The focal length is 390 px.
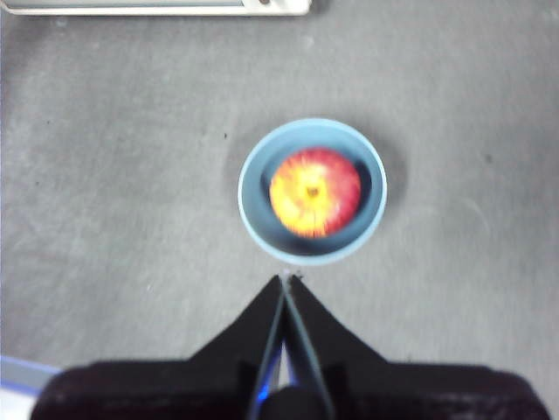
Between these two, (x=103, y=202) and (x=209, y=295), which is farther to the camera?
(x=103, y=202)

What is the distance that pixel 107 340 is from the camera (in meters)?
0.382

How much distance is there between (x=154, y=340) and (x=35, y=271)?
153 millimetres

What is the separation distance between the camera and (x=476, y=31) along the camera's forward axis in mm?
383

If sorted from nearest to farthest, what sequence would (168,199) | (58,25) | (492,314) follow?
(492,314) → (168,199) → (58,25)

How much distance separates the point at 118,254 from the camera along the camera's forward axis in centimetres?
39.9

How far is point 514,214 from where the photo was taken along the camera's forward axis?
342 mm

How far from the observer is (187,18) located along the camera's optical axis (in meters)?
0.444

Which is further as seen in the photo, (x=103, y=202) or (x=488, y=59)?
(x=103, y=202)

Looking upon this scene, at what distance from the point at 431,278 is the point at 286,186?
150mm

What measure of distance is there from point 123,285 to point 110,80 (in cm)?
23.0

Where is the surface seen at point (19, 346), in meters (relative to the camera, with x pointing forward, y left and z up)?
(0.397, 0.269, -0.138)

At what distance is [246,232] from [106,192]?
161 mm

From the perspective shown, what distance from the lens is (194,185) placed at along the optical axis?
0.400m

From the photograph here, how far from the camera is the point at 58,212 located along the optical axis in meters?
0.422

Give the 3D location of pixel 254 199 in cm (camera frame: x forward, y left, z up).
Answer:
(34.1, 2.8, 0.8)

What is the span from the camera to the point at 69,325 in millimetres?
392

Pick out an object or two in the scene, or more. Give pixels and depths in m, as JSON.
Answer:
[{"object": "red-yellow apple", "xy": [314, 193], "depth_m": 0.314}, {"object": "ridged blue bowl", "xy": [254, 220], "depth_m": 0.331}]
